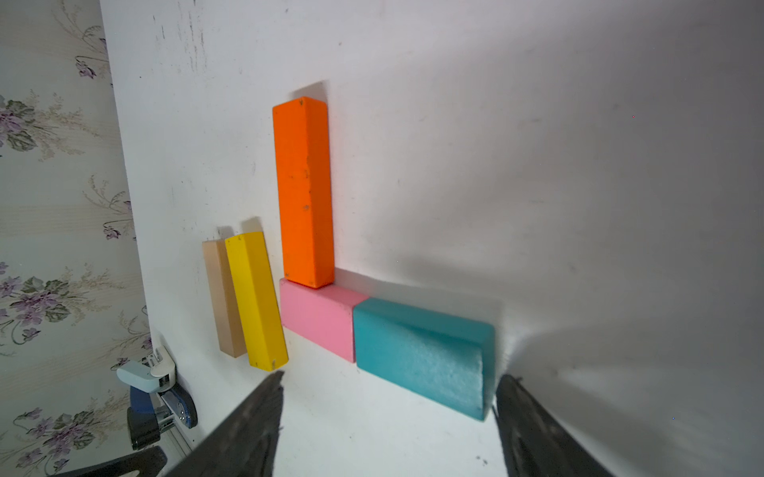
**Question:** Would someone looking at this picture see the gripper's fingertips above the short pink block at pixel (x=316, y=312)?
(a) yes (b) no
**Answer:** (b) no

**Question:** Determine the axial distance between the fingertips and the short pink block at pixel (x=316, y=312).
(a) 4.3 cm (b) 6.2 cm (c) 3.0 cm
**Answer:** (a) 4.3 cm

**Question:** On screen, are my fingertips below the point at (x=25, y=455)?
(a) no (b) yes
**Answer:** (a) no

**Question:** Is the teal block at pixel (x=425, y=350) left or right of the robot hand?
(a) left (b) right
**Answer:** (b) right

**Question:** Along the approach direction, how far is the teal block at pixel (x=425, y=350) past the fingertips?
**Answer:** 1.1 cm

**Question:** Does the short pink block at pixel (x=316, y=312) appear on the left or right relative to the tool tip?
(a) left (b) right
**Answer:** (a) left

